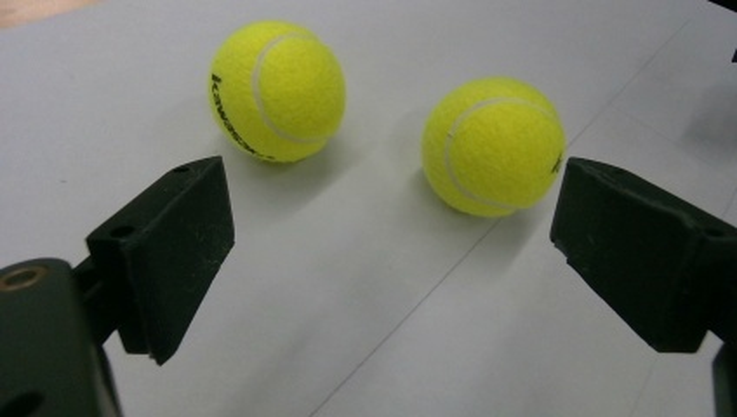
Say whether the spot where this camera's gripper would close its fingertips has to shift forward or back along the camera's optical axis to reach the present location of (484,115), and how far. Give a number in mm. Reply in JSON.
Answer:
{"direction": "forward", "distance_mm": 49}

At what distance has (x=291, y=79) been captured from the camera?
15.7 cm

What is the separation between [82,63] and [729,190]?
0.413m

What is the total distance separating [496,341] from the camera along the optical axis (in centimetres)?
16.6

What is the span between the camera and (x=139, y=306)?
6.5 cm

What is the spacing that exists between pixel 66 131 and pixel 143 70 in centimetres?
5.9

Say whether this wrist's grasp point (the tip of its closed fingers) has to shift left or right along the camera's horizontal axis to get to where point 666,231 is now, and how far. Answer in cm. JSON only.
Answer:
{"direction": "right", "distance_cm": 4.9}

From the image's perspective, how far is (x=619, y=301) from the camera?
0.255ft

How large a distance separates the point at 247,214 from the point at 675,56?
14.77 inches

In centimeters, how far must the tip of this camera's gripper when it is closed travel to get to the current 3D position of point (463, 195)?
7.2

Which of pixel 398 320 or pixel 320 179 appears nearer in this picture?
pixel 398 320

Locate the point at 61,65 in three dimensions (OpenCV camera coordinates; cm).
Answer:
(-18.7, -8.7, 22.8)

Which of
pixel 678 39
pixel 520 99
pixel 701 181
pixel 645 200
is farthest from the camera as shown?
pixel 678 39

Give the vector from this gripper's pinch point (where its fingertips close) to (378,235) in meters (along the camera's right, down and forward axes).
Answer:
(0.000, 0.018, 0.080)

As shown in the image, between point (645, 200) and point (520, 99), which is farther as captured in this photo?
point (520, 99)

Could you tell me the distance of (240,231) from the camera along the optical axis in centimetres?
17.9

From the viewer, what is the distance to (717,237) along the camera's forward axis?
0.204 ft

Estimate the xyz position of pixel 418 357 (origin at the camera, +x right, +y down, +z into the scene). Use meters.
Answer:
(0.021, 0.062, 0.157)

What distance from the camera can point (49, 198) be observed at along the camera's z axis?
17.7 cm

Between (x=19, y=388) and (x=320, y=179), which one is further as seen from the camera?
(x=320, y=179)

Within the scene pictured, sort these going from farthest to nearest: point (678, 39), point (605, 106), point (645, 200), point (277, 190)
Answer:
point (678, 39), point (605, 106), point (277, 190), point (645, 200)

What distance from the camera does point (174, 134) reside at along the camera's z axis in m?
0.207

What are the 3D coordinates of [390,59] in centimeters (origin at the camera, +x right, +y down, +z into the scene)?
(1.5, -10.5, 26.6)

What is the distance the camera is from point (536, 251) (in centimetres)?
19.5

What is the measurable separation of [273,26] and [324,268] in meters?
0.109

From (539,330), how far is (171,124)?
219 mm

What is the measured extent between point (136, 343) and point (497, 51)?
0.992ft
